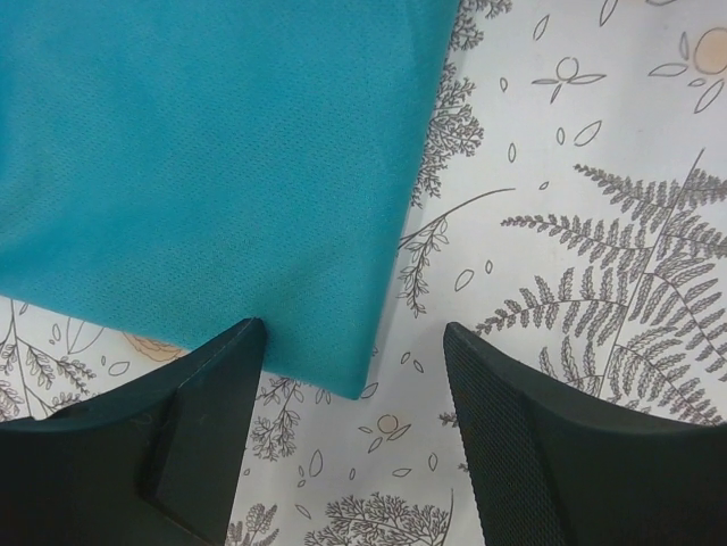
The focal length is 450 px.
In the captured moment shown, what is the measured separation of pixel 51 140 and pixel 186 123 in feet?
0.16

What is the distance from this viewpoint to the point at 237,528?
175 mm

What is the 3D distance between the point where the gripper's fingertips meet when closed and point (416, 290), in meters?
0.03

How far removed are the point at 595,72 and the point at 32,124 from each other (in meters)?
0.18

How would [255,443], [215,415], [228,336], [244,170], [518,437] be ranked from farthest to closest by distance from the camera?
[255,443] > [244,170] > [228,336] > [215,415] > [518,437]

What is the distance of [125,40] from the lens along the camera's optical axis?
0.14 meters

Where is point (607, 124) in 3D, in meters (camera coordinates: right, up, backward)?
(0.079, 0.047, -0.137)

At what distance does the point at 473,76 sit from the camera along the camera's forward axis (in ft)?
0.46

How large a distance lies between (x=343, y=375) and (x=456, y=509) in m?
0.07

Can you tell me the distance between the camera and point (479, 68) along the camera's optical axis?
0.14m

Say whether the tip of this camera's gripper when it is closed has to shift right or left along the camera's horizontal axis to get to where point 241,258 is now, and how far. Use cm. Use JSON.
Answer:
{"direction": "left", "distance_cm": 3.7}

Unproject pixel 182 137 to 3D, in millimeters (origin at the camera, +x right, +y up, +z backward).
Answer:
(-57, 46, -146)

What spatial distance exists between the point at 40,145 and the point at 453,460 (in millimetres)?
182

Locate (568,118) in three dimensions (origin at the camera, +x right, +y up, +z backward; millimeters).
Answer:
(67, 50, -138)

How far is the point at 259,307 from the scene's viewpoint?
153 mm

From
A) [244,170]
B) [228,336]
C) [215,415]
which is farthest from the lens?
[244,170]

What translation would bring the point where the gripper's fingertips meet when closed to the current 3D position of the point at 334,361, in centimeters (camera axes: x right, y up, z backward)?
(-0.5, -1.1, -0.3)

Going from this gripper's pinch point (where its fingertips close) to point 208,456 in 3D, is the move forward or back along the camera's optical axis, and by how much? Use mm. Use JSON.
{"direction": "back", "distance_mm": 51}

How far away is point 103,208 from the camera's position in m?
0.15

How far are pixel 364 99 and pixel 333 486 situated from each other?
13.7 centimetres

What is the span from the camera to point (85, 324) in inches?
6.71

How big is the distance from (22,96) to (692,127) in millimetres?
217

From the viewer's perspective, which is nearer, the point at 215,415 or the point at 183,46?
the point at 215,415

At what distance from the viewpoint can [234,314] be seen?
15.4cm

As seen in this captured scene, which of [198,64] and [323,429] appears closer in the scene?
[198,64]

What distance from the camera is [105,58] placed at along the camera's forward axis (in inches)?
5.70
